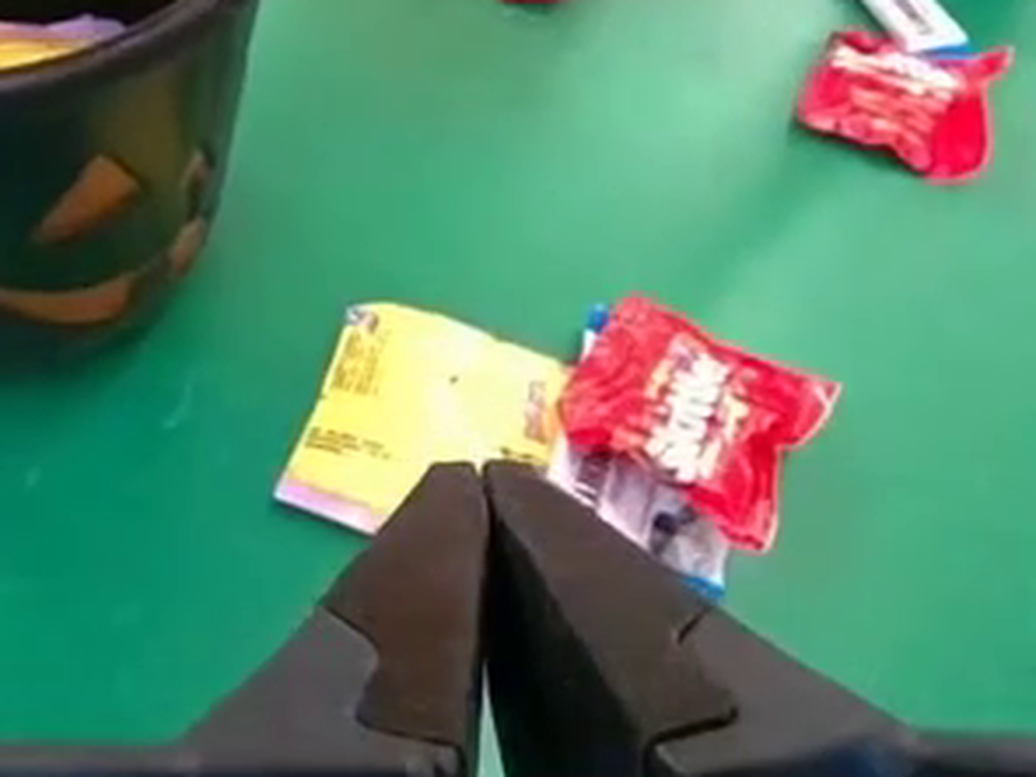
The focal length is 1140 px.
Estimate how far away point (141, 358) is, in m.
0.345
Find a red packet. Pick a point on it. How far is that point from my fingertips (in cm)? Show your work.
Where the fingertips would meet: pixel (490, 520), depth ≈ 11.0 cm
Red packet: pixel (887, 99), depth ≈ 45.6 cm
Forward = object depth - fingertip depth = 45.6 - 11.0 = 34.6 cm
Right of the fingertips ≈ 19.2 cm
Down from the fingertips ≈ -10.9 cm
Distance = √(forward² + right² + down²) = √(34.6² + 19.2² + (-10.9)²) = 41.0 cm
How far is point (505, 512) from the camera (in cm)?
9.3
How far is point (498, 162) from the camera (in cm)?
41.8
